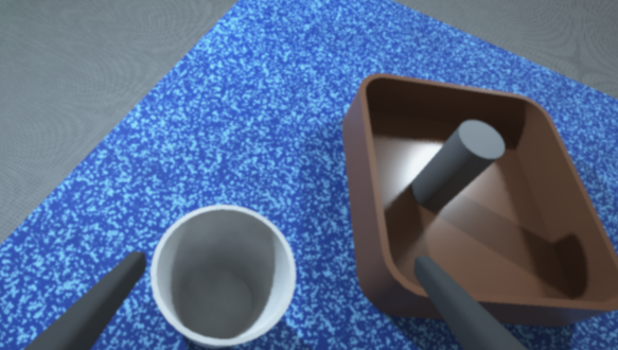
What depth does the camera see the bin at 489,223 at? I need it in mm. A rough figure will do. About 393 mm.
How far from the bin at 489,223 is the cup at 223,275? I need it in mm. A rough figure will do. I get 247 mm.
What depth would a depth sensor at the camera report for the surface at 10,57? I need it in mm. A rough figure will do. Estimated at 1287 mm.
The cylinder at 457,164 — depth? I need it in mm. A rough figure will do. It's 332 mm away.
Does the surface at 146,168 fall at a range of less than 700 mm from the camera? (yes/no) yes
At what distance from the camera does the cup at 223,275 appear? I need it in mm. A rough figure will do. Close to 300 mm.
how far away is the surface at 275,45 from the camera in this shot
I need it in mm. A rough figure will do. Around 459 mm.
How far apart, point to point, are the surface at 10,57 and the cylinder at 457,164? I need it in mm. A rough figure will do. I'd say 1518 mm.
